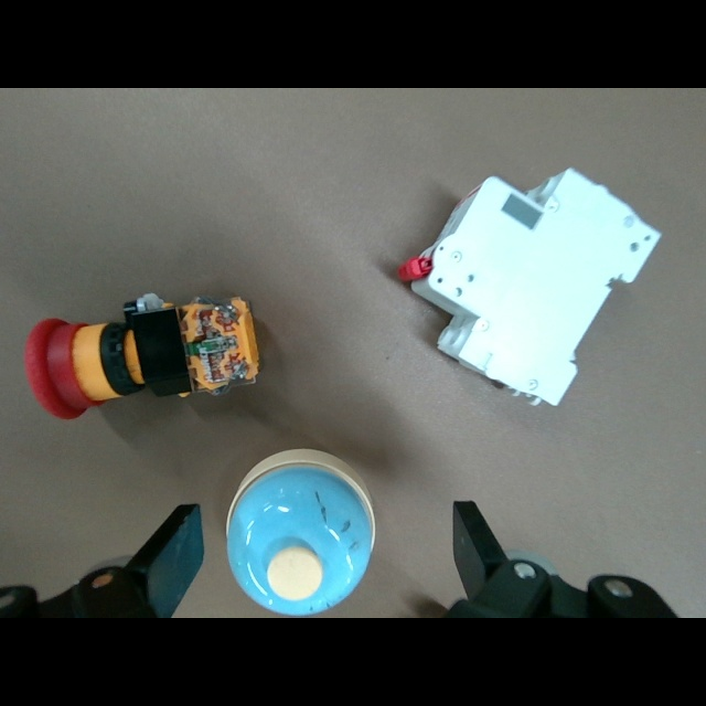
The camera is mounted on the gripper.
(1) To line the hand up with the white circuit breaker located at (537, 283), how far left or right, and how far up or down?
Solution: 3.0 in to the right / 3.4 in up.
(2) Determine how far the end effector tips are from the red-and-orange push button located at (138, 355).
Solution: Around 3.5 in.
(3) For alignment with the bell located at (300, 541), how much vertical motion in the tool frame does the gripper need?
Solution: 0.3 in down.
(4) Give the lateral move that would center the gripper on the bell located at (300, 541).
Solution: 0.4 in to the left.
